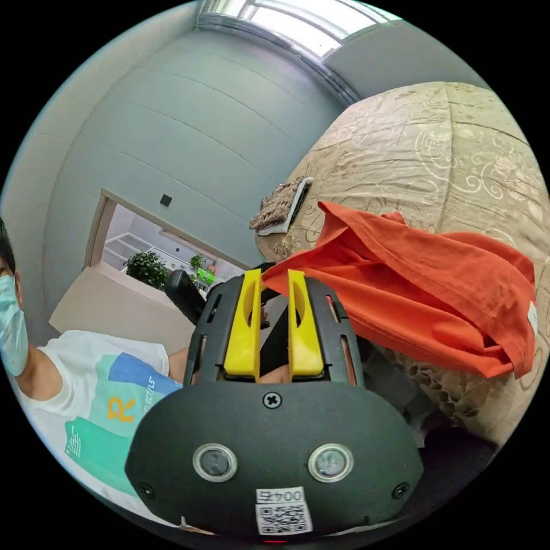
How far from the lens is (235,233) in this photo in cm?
188.6

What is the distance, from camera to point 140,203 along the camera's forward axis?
1299 millimetres

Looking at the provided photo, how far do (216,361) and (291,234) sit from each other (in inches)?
29.87

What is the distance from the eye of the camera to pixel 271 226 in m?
0.881

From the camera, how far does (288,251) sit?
0.734 meters

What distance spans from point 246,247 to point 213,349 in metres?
2.028

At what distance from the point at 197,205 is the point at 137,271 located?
1.701m

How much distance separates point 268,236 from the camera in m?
0.970

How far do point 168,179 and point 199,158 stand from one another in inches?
16.30

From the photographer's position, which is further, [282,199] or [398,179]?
[282,199]

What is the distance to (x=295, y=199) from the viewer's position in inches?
31.31

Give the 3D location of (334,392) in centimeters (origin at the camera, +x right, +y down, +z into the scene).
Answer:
(2.1, 4.0, 4.7)

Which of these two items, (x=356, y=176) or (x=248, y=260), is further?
(x=248, y=260)

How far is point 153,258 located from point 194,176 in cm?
208.2

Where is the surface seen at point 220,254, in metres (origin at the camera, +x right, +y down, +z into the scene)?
(-0.697, -0.324, 1.923)

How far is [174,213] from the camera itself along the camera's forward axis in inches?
59.77

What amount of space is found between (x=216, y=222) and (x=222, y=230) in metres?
0.119

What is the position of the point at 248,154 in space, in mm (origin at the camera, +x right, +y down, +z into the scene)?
(-315, -1453, 1518)

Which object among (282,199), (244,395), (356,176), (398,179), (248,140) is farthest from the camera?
(248,140)

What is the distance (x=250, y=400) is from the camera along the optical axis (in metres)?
0.046

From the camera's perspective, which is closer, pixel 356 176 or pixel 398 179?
pixel 398 179

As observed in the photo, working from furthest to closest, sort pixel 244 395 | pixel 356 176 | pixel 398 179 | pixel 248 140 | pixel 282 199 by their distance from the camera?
pixel 248 140 > pixel 282 199 > pixel 356 176 > pixel 398 179 > pixel 244 395

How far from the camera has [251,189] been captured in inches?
67.84
